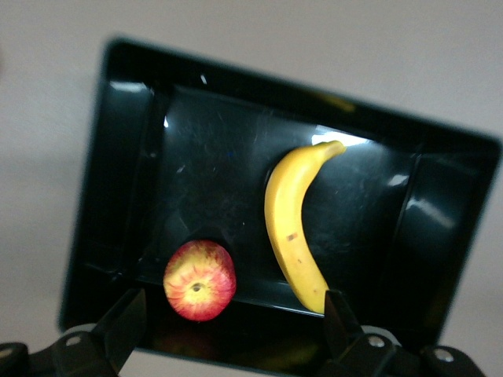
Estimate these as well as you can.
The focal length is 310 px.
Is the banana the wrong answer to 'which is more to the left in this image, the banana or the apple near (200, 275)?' yes
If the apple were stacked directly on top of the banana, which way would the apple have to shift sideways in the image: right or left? right
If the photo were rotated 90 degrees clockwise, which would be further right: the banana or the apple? the banana
